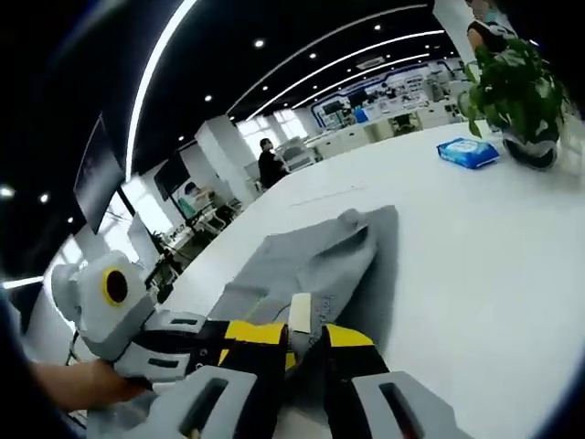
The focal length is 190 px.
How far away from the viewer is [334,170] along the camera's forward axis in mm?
819

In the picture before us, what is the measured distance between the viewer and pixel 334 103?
15.188ft

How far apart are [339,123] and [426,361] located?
580.8 cm

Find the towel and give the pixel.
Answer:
(311,261)

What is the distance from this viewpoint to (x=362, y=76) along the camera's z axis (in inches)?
177.86

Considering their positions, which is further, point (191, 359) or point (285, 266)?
point (285, 266)

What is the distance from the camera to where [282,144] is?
8.833 feet

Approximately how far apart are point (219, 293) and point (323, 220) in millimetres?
305

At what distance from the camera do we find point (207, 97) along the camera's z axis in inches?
103.79

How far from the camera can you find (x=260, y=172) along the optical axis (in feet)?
9.052

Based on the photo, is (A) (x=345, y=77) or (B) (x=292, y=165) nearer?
(B) (x=292, y=165)

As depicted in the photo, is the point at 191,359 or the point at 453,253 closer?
the point at 191,359

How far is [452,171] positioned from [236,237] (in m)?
0.740

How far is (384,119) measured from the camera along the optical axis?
230.1 cm

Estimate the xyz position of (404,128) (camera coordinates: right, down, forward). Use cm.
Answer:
(268.9, -278.3, 395.2)

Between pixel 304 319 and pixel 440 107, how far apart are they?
9.299 ft

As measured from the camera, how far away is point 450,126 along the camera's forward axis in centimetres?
60.8

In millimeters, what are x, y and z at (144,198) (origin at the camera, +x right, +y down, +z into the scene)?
(-3490, -811, 3210)
